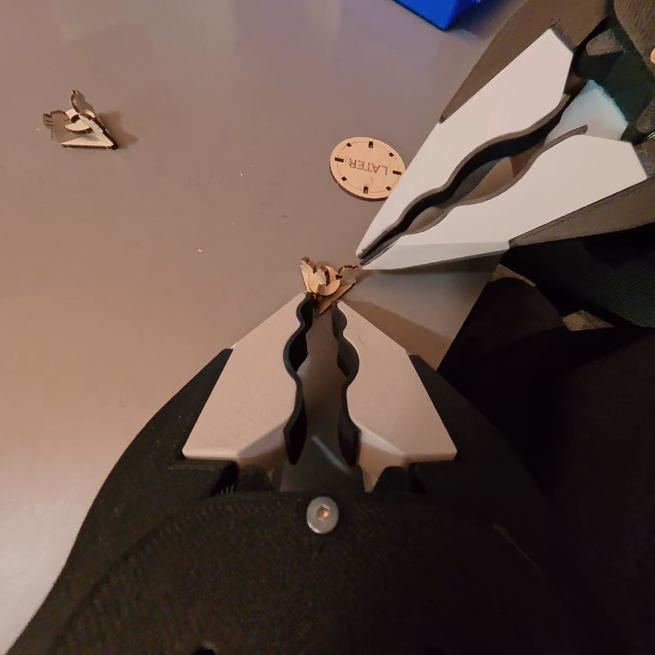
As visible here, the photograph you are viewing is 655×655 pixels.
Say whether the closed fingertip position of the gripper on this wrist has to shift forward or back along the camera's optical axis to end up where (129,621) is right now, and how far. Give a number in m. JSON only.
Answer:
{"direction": "back", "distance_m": 0.114}

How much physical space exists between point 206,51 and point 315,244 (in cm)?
17.8

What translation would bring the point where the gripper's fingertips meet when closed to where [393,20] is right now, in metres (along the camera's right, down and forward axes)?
(0.059, -0.260, 0.094)

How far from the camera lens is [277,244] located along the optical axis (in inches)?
6.46

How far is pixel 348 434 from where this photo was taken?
79mm

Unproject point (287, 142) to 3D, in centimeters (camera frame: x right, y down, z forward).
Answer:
(-2.7, -12.7, 18.9)

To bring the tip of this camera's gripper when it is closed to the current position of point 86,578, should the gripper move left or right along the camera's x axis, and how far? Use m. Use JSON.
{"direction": "left", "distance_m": 0.040}

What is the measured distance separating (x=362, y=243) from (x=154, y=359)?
0.390 ft

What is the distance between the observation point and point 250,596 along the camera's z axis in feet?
0.14

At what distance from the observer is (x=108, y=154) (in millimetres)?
166

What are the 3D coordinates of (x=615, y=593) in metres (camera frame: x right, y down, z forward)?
(0.103, 0.095, 0.098)

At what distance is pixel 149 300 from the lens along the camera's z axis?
0.14 m

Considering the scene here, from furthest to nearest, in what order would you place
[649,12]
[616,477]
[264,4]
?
[264,4] → [616,477] → [649,12]

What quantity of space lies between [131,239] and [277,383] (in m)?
0.13

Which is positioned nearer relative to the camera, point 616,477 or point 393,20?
point 616,477

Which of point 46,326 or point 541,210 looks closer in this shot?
point 541,210

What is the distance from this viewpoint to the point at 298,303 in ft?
0.40

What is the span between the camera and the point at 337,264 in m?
0.17

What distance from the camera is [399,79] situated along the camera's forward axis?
0.22 metres

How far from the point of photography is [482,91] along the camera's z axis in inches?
4.16

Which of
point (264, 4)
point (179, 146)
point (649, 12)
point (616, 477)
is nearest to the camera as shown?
point (649, 12)

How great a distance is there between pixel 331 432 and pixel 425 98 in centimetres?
26.2

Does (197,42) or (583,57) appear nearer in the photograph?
(583,57)

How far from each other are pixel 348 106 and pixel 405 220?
0.14 metres

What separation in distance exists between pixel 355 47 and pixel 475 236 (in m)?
0.23

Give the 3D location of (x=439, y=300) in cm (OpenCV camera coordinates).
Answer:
(6.8, -1.6, 16.8)

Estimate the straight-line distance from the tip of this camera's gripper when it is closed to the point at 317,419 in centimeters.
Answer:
6.3
